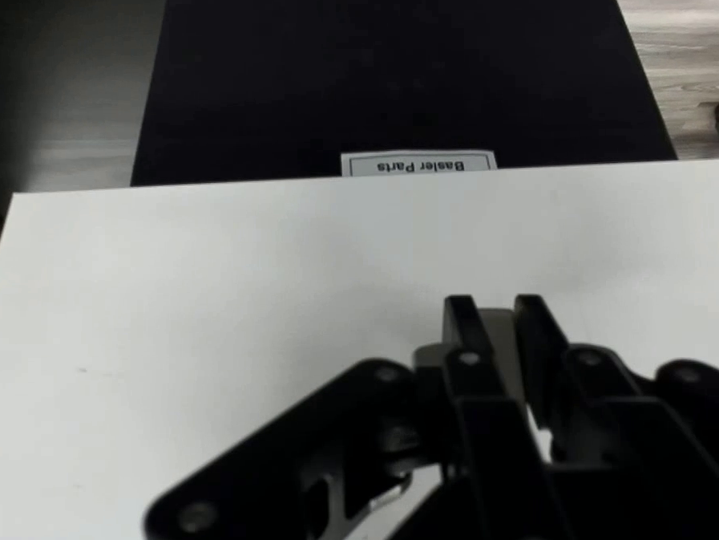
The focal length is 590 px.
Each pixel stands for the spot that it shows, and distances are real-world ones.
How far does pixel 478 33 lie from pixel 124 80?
416 millimetres

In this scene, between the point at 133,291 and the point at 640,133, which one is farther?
the point at 640,133

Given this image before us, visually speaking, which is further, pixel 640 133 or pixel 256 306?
pixel 640 133

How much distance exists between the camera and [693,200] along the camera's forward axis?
21.6 centimetres

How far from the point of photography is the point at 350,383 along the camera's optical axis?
11.7cm

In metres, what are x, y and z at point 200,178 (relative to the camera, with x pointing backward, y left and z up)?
(-0.325, 0.086, 0.050)

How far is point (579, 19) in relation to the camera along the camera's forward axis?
403mm

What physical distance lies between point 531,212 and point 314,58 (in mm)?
216

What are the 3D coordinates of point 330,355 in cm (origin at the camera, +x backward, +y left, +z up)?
(-18.9, 0.9, -2.8)

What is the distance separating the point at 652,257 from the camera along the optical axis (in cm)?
20.5

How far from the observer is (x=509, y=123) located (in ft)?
1.149

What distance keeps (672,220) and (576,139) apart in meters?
0.147

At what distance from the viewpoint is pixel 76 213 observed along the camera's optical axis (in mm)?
217

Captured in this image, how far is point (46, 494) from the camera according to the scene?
0.558 ft

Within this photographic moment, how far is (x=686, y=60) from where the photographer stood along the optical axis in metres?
1.826

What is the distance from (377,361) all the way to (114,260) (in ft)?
0.407

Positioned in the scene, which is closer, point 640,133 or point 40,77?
point 640,133

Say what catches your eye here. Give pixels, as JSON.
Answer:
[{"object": "grey-looking bar handle", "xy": [498, 331]}]
